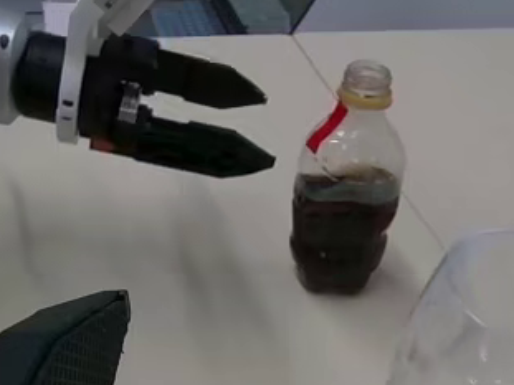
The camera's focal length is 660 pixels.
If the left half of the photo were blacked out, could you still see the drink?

Yes.

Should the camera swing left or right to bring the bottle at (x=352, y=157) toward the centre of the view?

Right.

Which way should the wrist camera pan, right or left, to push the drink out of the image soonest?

Left.

